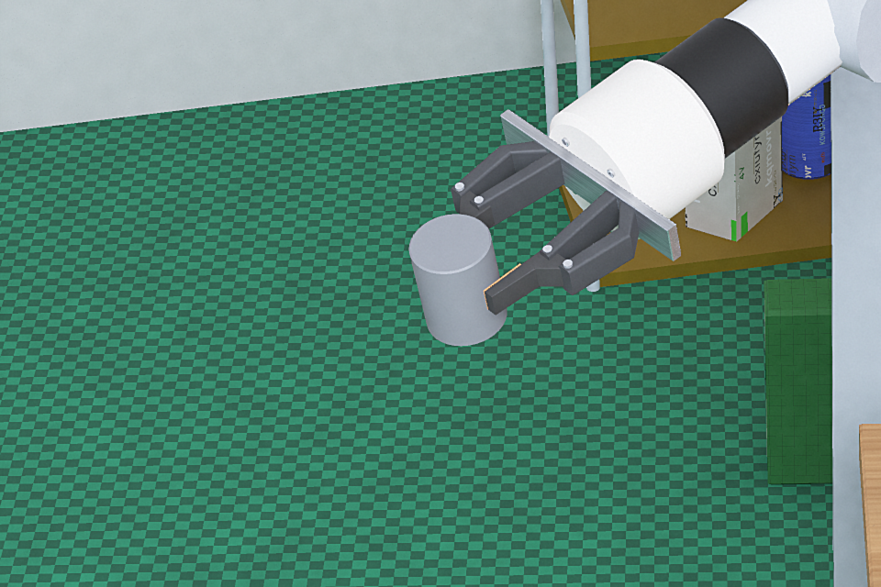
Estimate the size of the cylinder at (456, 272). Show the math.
Physical size ≈ 6.5 cm
Edge pixels: (443, 215), (473, 343)
Size in the image = sqrt((473 - 443)^2 + (343 - 215)^2) = 131 px
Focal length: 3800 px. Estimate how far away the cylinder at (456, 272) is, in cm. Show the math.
Depth = focal length * physical size / size in the image = 3800 * 6.5 / 131 = 188.5 cm
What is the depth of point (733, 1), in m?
3.999
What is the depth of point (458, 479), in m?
3.800
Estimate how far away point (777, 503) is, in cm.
373.2
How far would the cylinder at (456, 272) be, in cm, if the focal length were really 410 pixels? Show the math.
Depth = focal length * physical size / size in the image = 410 * 6.5 / 131 = 20.3 cm
